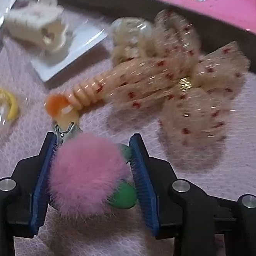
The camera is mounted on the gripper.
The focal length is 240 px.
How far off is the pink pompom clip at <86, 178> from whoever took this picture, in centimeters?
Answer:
Approximately 10.0 centimeters.
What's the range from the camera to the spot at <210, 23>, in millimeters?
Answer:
It's roughly 170 millimeters from the lens.
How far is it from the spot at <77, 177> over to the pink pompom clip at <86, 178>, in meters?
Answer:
approx 0.004 meters
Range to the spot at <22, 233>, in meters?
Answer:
Its depth is about 0.065 meters.
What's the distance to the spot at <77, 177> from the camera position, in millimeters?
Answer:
About 100 millimeters.
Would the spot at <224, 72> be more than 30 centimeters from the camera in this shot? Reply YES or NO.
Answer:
NO
